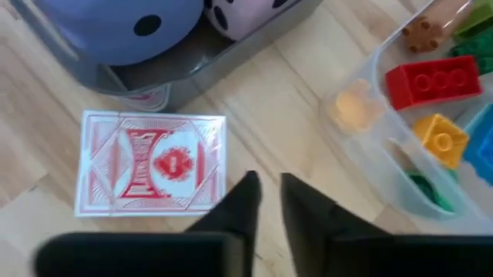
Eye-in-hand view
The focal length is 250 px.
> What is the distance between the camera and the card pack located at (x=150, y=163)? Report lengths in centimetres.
16.0cm
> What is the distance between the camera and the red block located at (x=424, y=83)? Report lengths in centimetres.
19.2cm
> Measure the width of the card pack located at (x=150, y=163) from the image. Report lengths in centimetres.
6.5cm
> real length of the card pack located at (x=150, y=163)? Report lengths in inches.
3.6in
